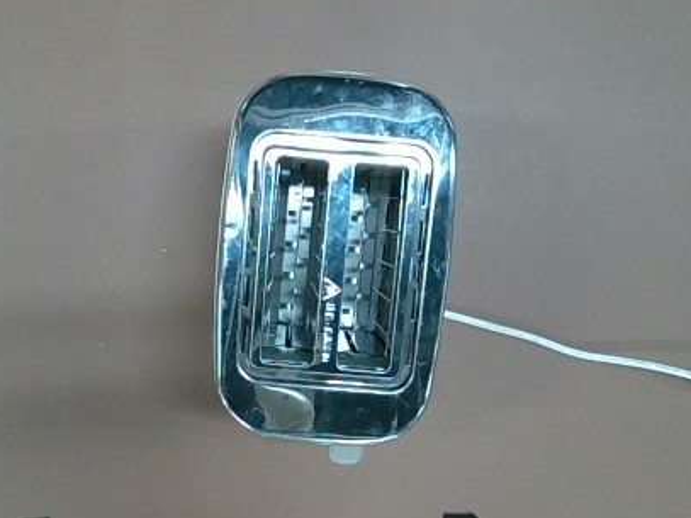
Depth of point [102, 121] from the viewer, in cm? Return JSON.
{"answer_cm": 59.5}
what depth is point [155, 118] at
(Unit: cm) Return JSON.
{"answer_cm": 59.9}
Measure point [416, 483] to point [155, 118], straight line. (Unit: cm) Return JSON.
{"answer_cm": 43.1}
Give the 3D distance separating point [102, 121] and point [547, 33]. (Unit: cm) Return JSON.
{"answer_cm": 41.6}
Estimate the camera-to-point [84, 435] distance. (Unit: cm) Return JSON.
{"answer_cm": 61.3}
